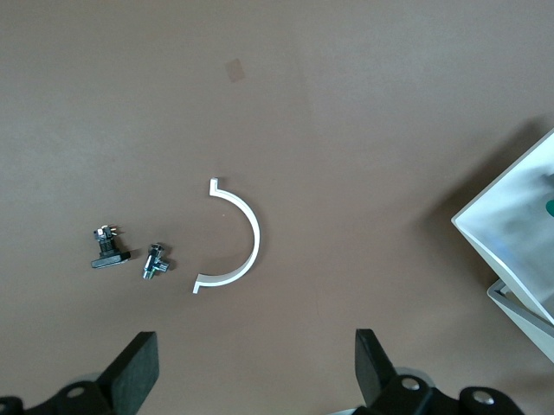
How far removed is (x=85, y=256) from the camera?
55.7 centimetres

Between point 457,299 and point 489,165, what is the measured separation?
239mm

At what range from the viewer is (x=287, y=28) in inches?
19.46

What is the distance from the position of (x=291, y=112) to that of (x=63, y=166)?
1.209 ft

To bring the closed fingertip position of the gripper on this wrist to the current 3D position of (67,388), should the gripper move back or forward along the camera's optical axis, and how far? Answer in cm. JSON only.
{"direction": "back", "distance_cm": 6.0}

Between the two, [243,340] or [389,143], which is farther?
[243,340]

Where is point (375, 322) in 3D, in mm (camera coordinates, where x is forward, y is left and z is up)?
(597, -171, -198)

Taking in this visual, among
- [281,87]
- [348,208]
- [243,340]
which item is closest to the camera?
[281,87]

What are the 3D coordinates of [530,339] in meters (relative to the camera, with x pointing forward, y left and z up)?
(0.587, -0.442, -0.226)

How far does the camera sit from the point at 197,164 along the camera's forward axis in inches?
20.93

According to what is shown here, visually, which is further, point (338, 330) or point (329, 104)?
point (338, 330)

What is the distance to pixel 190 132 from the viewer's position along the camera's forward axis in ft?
1.709

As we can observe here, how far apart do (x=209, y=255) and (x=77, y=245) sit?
0.220m

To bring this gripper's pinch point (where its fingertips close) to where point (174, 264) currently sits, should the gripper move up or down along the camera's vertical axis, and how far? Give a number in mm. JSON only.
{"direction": "down", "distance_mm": 28}

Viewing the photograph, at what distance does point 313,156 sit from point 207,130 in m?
0.172

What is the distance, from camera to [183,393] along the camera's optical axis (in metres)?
0.618

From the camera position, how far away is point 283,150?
0.531 m

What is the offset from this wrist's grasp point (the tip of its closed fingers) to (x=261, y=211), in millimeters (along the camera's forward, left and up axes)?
(386, 19, 62)

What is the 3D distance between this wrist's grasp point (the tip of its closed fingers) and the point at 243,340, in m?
0.468

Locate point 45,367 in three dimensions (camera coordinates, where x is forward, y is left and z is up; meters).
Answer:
(0.599, 0.421, -0.282)

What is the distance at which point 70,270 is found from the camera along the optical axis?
1.843 feet

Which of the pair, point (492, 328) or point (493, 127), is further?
point (492, 328)

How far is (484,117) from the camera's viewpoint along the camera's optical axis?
52.8 centimetres

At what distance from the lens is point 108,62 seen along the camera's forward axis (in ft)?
1.629

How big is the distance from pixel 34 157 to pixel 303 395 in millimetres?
617

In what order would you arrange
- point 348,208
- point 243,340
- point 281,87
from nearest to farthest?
point 281,87
point 348,208
point 243,340

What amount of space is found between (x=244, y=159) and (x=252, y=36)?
182 millimetres
